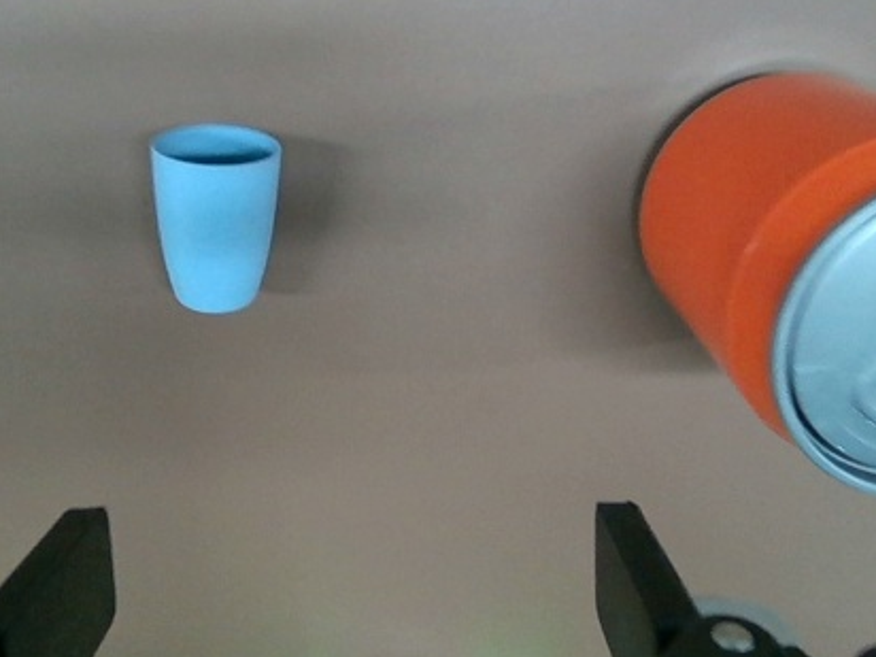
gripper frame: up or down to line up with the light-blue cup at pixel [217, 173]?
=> up
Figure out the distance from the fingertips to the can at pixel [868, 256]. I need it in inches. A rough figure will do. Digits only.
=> 11
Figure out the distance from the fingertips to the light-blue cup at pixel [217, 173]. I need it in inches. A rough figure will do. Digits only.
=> 14
